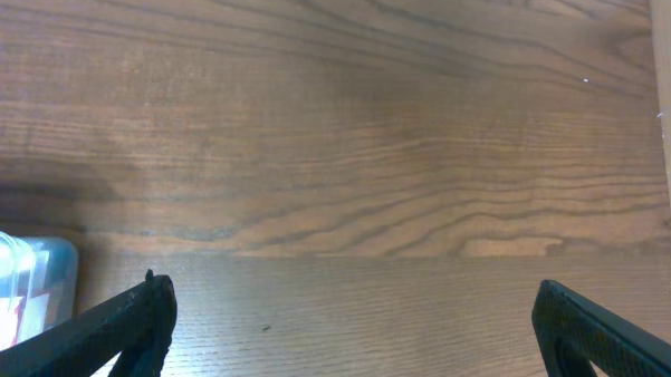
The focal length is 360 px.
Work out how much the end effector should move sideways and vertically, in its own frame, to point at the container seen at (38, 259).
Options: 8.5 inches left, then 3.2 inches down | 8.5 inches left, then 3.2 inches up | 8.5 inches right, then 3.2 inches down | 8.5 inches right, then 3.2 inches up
8.5 inches left, then 3.2 inches down
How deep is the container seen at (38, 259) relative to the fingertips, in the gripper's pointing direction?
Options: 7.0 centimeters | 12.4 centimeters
12.4 centimeters
